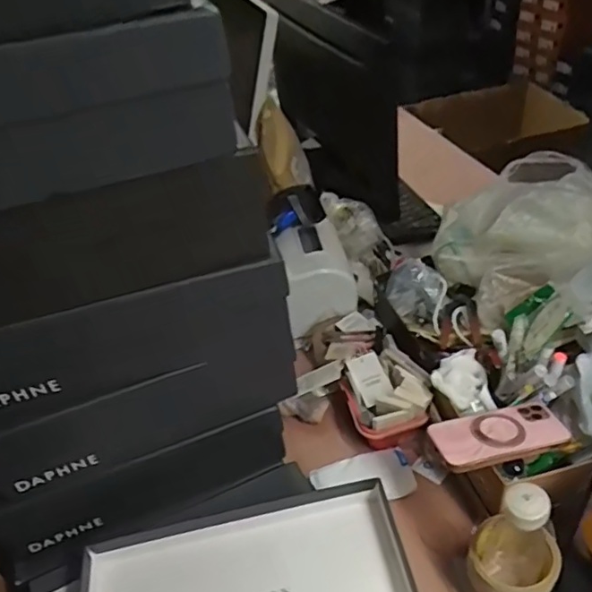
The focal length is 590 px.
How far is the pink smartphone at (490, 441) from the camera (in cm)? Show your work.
Opposite edges: (436, 452), (562, 422)
True size parallel to the image plane ≈ 14.2 cm
Size in the image = √((562 - 436)² + (452 - 422)²) = 130 px
Depth = focal length × true size / size in the image = 590 × 14.2 / 130 = 64.4 cm
